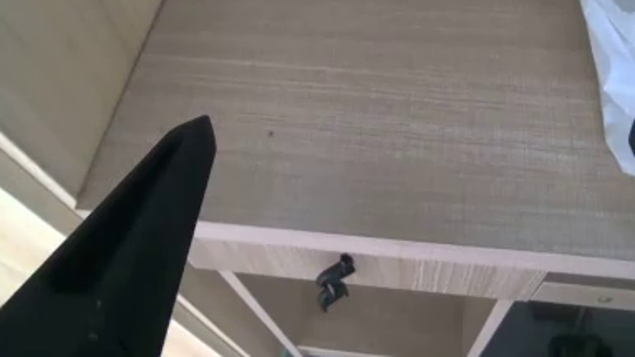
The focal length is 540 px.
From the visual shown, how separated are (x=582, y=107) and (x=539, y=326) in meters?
0.685

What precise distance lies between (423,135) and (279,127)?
0.096 metres

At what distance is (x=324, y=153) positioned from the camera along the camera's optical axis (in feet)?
1.155

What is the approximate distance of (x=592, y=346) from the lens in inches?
35.19

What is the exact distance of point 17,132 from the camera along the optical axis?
30.3 cm

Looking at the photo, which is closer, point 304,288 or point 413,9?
point 413,9

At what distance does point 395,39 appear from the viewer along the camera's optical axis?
393 mm

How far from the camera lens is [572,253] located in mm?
301

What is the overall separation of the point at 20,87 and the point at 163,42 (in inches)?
5.23

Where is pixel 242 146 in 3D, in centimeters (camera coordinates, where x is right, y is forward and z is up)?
(-4.9, 36.1, 2.1)

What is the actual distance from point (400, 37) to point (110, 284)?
34.3 cm

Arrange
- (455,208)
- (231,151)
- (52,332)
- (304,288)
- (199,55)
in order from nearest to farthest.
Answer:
1. (52,332)
2. (455,208)
3. (231,151)
4. (199,55)
5. (304,288)

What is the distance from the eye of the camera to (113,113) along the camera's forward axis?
1.269ft

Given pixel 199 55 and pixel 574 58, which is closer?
pixel 574 58

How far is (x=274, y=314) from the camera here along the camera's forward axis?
704 millimetres

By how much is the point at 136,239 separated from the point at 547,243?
0.271m

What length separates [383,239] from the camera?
1.049 ft

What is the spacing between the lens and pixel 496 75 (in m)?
0.367

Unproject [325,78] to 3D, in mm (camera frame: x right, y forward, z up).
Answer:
(6, 381, 70)

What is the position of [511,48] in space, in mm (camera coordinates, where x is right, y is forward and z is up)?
(140, 376, 94)

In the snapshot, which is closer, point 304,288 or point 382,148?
point 382,148

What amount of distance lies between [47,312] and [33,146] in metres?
0.266

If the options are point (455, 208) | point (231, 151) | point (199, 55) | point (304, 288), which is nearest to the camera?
point (455, 208)
